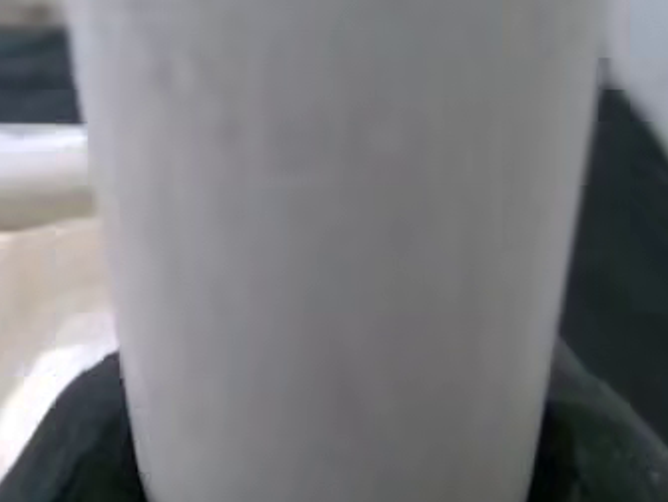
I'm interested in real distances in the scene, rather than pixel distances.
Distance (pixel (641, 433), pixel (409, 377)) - 2.6 cm.
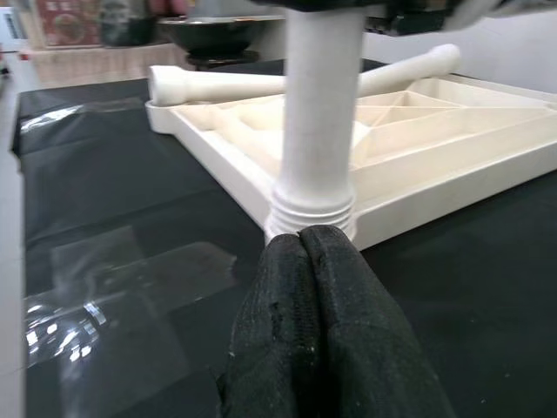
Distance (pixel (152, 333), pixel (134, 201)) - 15.3 cm.
